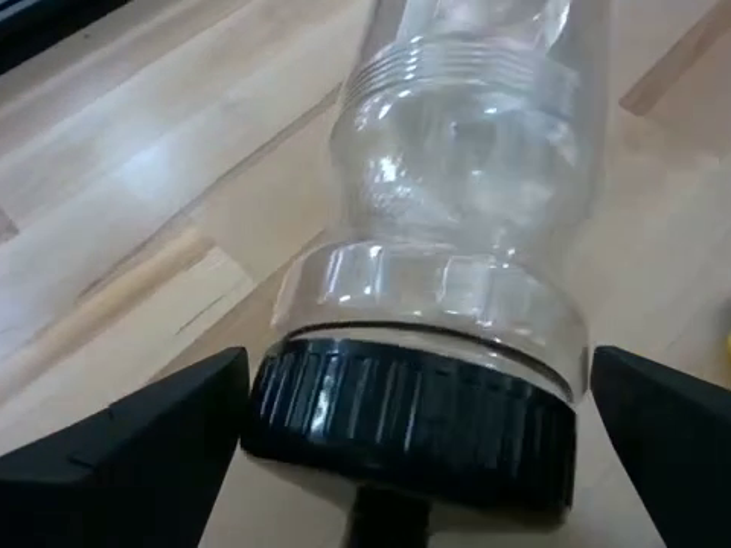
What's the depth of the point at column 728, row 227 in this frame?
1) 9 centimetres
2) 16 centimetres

2

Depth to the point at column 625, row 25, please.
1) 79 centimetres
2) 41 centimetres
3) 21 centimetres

3

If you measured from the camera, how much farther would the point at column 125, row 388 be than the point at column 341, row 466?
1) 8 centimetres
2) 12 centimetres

1

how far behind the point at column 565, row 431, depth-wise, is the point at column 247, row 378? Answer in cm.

2 centimetres

